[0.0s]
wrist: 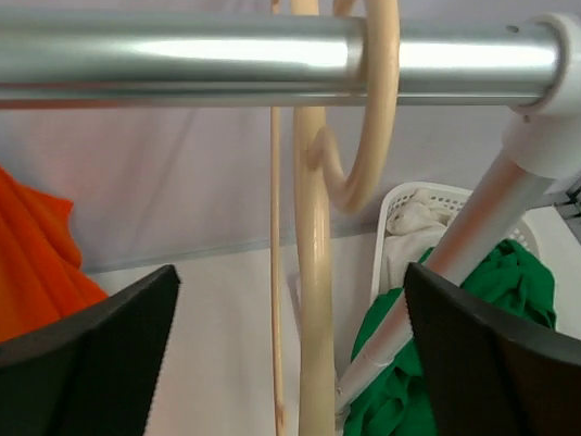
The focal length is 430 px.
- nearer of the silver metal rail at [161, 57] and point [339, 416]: The silver metal rail at [161, 57].
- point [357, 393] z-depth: 39.7 centimeters.
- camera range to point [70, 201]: 49.0 centimeters.
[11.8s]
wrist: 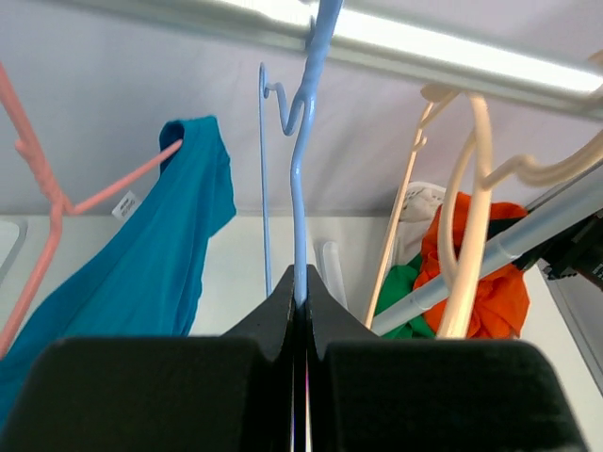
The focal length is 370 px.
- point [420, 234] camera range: 63.1 centimeters.
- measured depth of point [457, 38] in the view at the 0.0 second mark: 9.3 centimeters.
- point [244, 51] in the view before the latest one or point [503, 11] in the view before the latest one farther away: Point [503, 11] in the view before the latest one.
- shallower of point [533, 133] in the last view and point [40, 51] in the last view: Point [40, 51] in the last view.
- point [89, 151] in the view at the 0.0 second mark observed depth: 44.1 centimeters.
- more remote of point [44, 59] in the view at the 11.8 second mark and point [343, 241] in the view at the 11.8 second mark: Point [343, 241] in the view at the 11.8 second mark.
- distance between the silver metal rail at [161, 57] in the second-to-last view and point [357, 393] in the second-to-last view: 38.2 centimeters.
